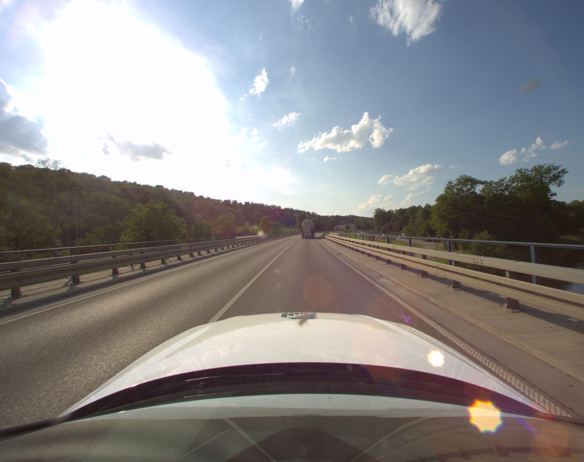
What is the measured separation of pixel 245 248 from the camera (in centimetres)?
2010

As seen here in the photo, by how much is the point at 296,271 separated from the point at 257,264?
2.79 m

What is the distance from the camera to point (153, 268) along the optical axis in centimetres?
904

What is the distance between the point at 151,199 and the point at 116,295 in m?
39.2

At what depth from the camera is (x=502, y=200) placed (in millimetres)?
57265

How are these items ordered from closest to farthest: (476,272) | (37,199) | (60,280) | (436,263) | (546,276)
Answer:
(546,276)
(476,272)
(436,263)
(60,280)
(37,199)

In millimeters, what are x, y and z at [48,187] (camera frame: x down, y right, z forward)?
(-6276, -36946, 32637)

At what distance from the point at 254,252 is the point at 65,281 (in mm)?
10544

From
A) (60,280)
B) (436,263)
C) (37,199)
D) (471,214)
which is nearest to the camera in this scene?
(436,263)

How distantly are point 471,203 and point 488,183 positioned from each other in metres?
20.6

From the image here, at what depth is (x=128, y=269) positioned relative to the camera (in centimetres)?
893

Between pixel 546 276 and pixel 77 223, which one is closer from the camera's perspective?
pixel 546 276

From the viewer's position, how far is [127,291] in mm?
5813

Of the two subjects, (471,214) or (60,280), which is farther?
(471,214)

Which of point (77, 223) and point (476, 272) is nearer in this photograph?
point (476, 272)

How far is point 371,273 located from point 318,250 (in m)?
10.2

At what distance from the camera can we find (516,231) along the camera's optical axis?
55363 millimetres

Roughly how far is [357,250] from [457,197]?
64926 millimetres

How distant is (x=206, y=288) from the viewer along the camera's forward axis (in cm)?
596

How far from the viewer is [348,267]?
922 centimetres

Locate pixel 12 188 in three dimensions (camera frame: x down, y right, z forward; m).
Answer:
(-5.23, -36.71, 28.29)

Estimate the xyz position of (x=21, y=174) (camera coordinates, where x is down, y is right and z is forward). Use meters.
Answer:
(-7.63, -38.34, 30.56)

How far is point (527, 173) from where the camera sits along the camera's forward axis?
219 feet
